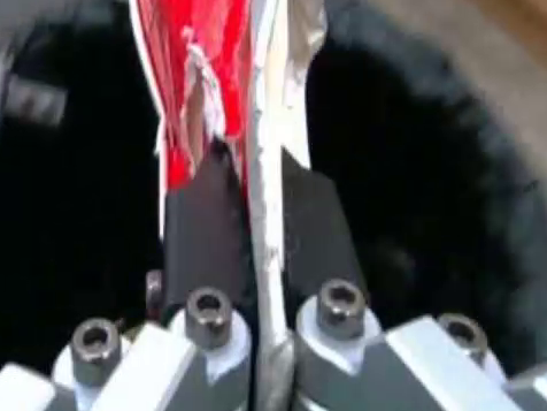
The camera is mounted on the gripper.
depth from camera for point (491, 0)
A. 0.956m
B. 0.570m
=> A.
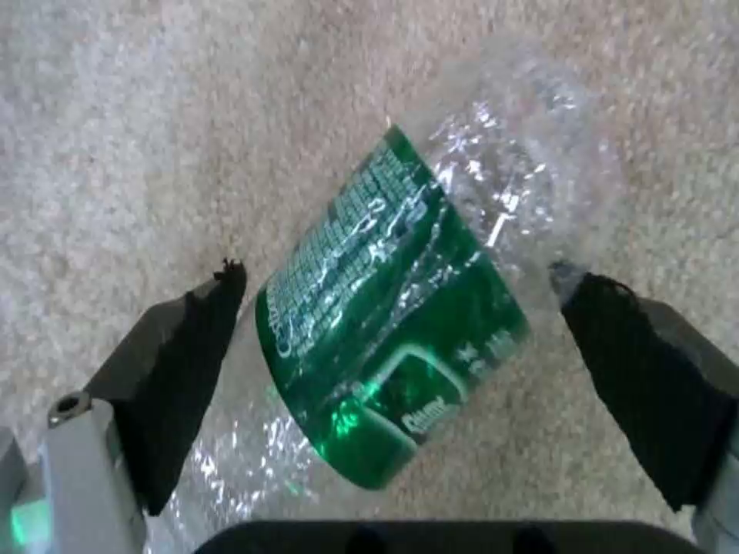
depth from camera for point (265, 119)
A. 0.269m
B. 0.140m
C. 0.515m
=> B.
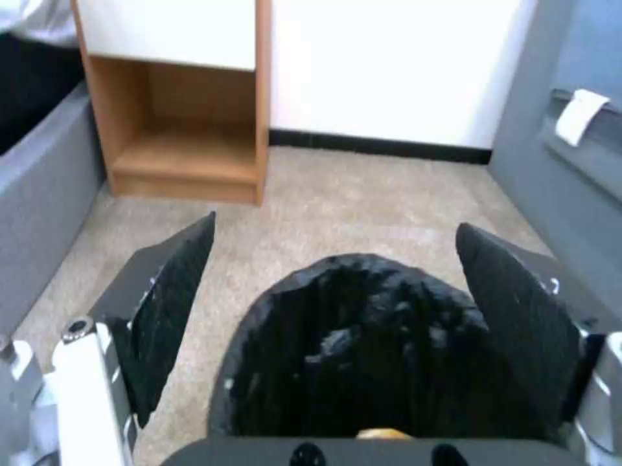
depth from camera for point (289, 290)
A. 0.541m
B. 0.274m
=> B.
